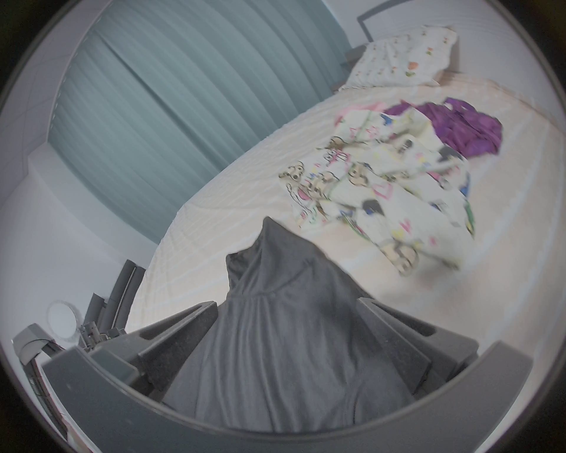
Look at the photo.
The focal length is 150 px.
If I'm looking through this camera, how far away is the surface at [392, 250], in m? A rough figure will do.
roughly 0.13 meters

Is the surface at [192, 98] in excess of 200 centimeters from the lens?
no

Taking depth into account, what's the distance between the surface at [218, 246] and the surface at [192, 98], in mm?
roughly 1344 millimeters

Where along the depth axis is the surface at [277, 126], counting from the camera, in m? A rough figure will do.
roughly 1.17 meters

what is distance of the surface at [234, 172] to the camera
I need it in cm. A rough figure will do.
roughly 79 centimeters

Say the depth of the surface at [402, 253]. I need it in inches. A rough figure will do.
roughly 5 inches

